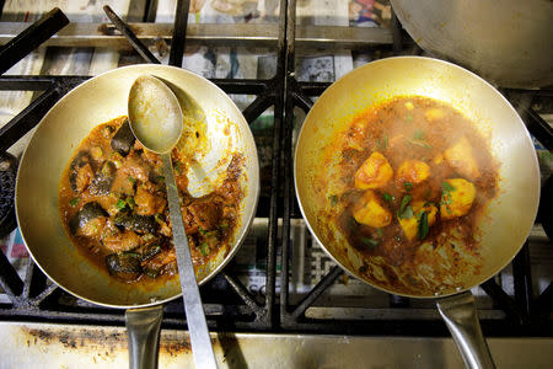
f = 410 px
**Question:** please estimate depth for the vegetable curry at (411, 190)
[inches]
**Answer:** About 16.0 inches

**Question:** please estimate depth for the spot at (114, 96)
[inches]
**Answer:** About 17.4 inches

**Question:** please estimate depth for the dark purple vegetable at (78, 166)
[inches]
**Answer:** About 16.9 inches

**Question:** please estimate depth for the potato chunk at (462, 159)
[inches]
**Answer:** About 16.6 inches

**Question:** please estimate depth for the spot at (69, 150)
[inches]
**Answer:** About 17.0 inches

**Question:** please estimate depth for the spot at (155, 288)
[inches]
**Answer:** About 15.2 inches

